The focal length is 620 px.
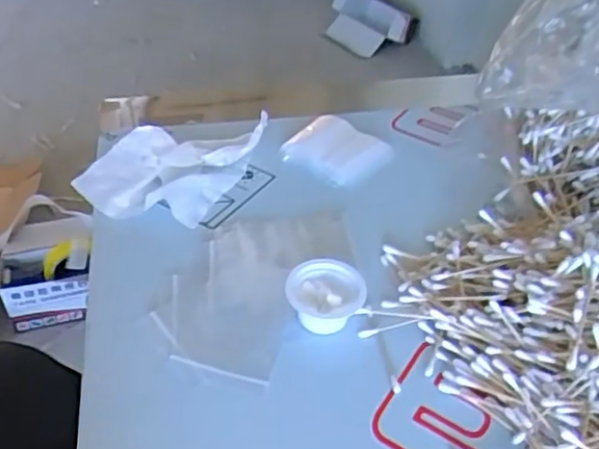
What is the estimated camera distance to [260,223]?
51.4 centimetres

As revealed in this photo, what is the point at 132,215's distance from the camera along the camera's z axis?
0.515m

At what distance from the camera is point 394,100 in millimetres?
708

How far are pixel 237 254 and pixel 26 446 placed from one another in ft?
0.627

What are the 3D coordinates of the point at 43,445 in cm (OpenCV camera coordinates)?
(-15.5, 13.4, 37.9)

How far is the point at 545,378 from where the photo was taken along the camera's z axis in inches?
15.18

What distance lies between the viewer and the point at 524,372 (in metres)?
0.391

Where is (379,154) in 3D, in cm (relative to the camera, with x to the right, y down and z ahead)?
(7.5, -6.6, 58.6)

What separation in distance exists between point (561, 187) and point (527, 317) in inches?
6.26

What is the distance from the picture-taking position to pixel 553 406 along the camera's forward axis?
0.370 m

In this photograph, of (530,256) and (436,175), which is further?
(436,175)

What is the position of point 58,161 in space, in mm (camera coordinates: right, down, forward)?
(-539, -141, 1393)

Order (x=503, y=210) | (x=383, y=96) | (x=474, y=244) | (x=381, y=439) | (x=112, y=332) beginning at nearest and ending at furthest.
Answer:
(x=381, y=439) → (x=112, y=332) → (x=474, y=244) → (x=503, y=210) → (x=383, y=96)

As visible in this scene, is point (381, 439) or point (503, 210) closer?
point (381, 439)

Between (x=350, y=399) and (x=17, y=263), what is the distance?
74.2cm

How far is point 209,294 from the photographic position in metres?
0.451

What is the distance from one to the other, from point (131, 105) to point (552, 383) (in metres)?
0.482

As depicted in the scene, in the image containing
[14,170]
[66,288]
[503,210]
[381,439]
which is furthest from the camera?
[14,170]

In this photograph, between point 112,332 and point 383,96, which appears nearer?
point 112,332

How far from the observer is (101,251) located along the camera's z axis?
0.487 m

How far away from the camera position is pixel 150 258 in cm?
47.8

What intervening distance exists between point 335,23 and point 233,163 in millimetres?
1357

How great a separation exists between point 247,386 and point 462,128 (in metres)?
0.327
